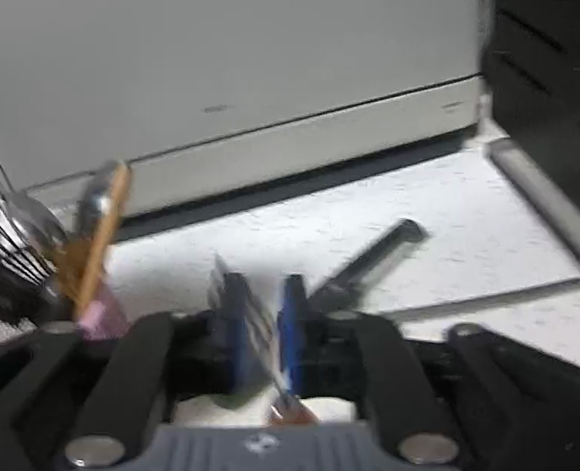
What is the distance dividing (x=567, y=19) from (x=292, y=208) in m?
0.244

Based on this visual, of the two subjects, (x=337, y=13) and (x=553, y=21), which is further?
(x=337, y=13)

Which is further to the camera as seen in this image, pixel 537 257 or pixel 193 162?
pixel 193 162

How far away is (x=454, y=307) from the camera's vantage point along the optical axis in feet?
1.075

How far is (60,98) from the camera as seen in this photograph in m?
0.335

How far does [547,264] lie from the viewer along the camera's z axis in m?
0.342

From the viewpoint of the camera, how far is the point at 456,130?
0.436 meters

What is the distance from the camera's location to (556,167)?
0.284 m

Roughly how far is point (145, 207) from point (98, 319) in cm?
18.1

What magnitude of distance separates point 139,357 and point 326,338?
34 mm

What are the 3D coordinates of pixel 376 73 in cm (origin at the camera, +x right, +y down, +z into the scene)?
(6.1, -11.2, 38.2)

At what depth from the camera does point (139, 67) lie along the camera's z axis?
0.336m

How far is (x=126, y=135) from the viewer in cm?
36.5

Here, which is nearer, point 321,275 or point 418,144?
point 321,275

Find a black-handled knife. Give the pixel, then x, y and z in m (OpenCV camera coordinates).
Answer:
(371, 250), at (0.052, 0.010, 0.360)

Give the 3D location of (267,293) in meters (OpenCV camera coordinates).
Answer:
(-0.014, 0.037, 0.363)

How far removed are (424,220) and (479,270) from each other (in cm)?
5.9

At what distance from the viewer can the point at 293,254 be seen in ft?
1.267
